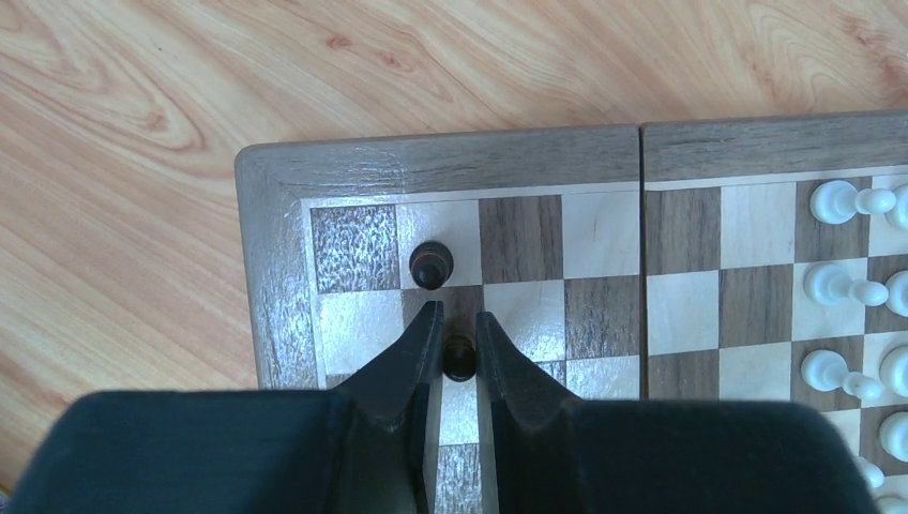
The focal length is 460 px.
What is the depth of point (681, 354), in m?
0.175
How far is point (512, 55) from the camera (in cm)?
18.3
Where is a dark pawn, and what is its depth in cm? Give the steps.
Position in the image: (429, 257)
Edges: (415, 249), (446, 280)
Size in the image = √((446 − 415)² + (280 − 249)²) = 44 px
Actual size ≈ 1.5 cm
Distance = focal length × actual size ÷ size in the image = 460 × 1.5 ÷ 44 = 15.7 cm
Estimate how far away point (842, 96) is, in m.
0.192
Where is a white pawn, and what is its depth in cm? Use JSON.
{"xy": [827, 375], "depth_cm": 17.1}
